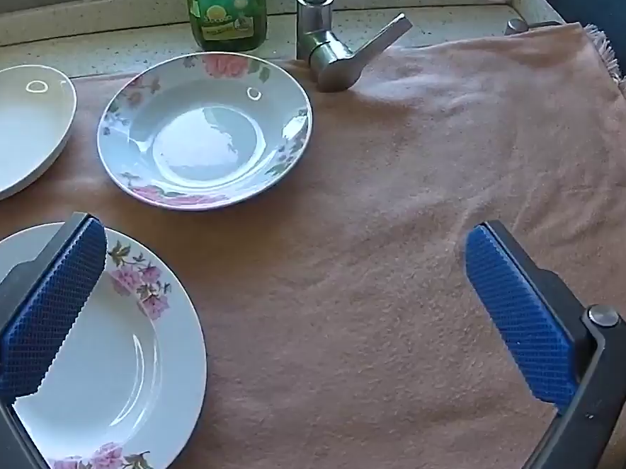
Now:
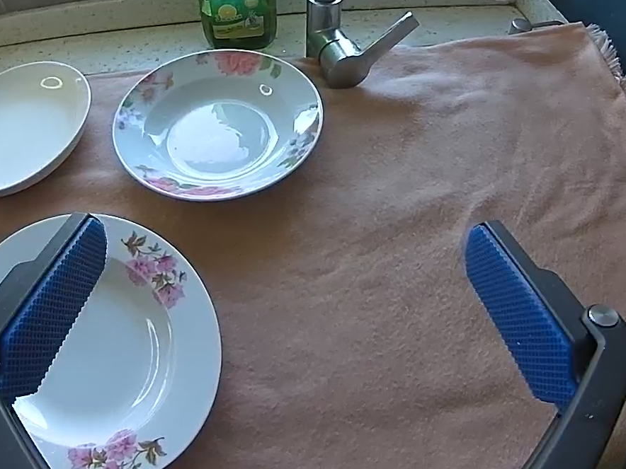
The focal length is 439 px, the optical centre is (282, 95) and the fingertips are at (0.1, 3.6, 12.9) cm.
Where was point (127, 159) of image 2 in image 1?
[111, 166]
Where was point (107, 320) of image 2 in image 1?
[93, 332]
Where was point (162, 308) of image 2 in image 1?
[147, 320]
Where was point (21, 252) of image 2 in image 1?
[16, 255]
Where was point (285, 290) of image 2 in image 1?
[274, 300]
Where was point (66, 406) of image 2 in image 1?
[52, 418]
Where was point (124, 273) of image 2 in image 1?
[109, 283]
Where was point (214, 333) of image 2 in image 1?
[199, 345]
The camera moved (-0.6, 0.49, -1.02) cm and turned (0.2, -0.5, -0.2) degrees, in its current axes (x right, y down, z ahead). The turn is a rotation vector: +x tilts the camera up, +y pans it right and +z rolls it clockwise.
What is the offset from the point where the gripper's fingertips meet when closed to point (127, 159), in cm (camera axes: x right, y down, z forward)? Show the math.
Same point in image 1: (111, 166)
Lens distortion: too large to triangulate
Estimated depth ≈ 33.0 cm
Right of the camera ≈ -12.4 cm
Down from the camera ≈ 5.1 cm
From the fingertips = (right, down, depth) - fingertips = (-12.4, 5.1, 33.0) - (0.1, 3.6, 12.9) = (-12.5, 1.5, 20.1) cm
Between the fingers? no
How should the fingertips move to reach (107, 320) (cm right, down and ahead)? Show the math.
Same point in image 1: (93, 332)
Lens distortion: too large to triangulate
Estimated depth ≈ 25.5 cm
Right of the camera ≈ -12.1 cm
Down from the camera ≈ 15.5 cm
From the fingertips = (right, down, depth) - fingertips = (-12.1, 15.5, 25.5) - (0.1, 3.6, 12.9) = (-12.2, 11.9, 12.6) cm
Between the fingers? no
